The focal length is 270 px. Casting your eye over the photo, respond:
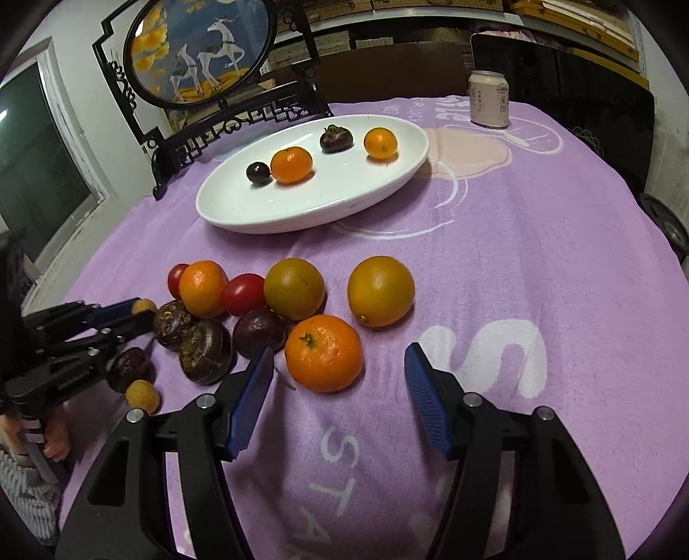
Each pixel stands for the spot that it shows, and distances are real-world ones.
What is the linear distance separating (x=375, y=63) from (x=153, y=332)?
3.800 ft

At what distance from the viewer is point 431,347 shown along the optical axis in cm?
12.9

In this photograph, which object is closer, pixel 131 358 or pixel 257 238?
pixel 131 358

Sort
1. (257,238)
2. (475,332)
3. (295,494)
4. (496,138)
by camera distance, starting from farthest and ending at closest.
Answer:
(496,138), (257,238), (475,332), (295,494)

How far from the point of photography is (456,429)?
0.209ft

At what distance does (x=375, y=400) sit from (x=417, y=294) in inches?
2.65

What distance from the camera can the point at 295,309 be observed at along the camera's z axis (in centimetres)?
14.4

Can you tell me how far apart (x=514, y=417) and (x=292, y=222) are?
0.17 metres

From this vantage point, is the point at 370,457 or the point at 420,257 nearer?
the point at 370,457

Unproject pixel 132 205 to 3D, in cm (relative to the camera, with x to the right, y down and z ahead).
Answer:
(-107.8, -39.1, 101.3)

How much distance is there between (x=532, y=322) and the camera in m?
0.12

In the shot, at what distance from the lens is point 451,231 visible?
18.0 centimetres

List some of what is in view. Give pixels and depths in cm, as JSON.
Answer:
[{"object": "white plate", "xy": [258, 224], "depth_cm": 18.1}, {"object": "mandarin", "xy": [323, 353], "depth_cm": 11.4}]

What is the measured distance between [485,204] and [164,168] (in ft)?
1.92

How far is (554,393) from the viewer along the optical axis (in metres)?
0.09

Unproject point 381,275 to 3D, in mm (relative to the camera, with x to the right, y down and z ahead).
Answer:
(20, -3, 129)

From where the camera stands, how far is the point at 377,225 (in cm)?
20.4

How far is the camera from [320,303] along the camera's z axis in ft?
0.50
